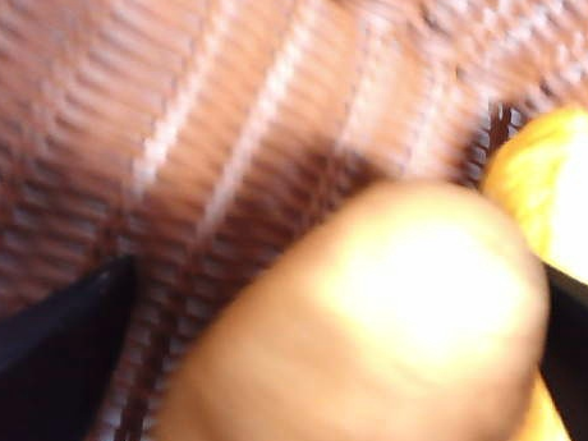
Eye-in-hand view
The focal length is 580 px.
Q1. Looking at the gripper, is the yellow corn off to its left or its right?
A1. right

Q2. In this image, how far are the gripper's fingertips from the potato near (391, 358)?
A2. 4.8 cm

Q3. Looking at this wrist-camera photo, should the end effector go up or down to be pointed right at the yellow corn?
A3. up

Q4. How much farther forward along the gripper's pointing direction is the yellow corn than the fingertips?
A4. 1.1 cm

